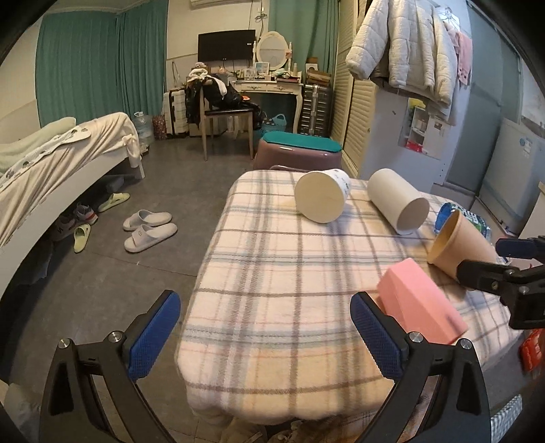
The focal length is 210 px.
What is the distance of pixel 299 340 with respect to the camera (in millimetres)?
162

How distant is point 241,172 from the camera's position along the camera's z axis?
1.550m

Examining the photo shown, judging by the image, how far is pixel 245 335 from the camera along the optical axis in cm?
16.4

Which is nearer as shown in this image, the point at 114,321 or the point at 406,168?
the point at 114,321

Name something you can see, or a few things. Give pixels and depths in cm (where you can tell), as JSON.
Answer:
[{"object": "bed", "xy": [51, 163]}, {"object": "teal seat", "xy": [302, 141], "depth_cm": 74.1}, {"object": "cabinet", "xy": [402, 136], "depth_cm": 97.8}]

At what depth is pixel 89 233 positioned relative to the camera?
956 mm

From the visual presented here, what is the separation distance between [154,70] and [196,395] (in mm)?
3515

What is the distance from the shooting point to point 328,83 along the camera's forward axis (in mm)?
1742

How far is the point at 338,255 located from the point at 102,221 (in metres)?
1.387

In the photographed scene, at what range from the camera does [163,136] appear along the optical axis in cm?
232.9

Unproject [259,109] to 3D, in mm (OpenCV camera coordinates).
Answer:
(-41, -1016, 1504)

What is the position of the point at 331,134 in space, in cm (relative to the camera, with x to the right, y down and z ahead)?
(76.7, -114.2, 214.6)

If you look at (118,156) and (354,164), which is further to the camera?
(354,164)

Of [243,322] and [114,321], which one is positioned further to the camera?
[114,321]

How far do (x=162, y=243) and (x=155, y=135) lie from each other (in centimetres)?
216.7

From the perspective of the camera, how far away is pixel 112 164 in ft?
3.551

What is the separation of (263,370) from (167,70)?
3360 millimetres

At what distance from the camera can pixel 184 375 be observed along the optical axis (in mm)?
133
